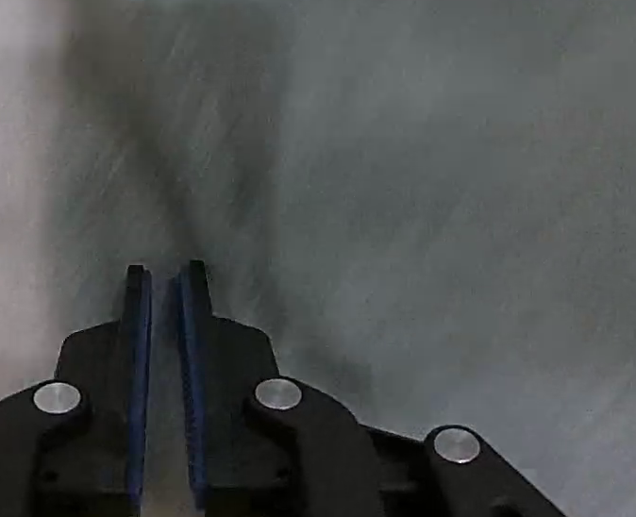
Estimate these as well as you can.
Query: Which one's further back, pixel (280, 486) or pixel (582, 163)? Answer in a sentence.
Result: In terms of distance to the camera, between pixel (280, 486) and pixel (582, 163) the larger belongs to pixel (582, 163).
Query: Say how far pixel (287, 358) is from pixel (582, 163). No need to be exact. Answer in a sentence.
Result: Pixel (582, 163) lies at a distance from pixel (287, 358) of about 7 cm.
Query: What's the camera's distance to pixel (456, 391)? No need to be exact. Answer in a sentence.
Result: Judging by eye, pixel (456, 391) is 11 cm from the camera.
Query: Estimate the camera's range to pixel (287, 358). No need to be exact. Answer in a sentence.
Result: The depth of pixel (287, 358) is 12 cm.
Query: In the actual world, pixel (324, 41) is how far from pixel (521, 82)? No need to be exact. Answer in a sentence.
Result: Taking depth into account, pixel (324, 41) and pixel (521, 82) are 4 cm apart.
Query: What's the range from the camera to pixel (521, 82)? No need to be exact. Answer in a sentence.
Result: The range from the camera to pixel (521, 82) is 11 cm.
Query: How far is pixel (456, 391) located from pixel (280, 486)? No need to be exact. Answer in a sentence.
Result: From pixel (456, 391) to pixel (280, 486) it is 5 cm.
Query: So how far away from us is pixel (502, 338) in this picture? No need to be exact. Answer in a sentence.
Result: The camera is separated from pixel (502, 338) by 11 cm.
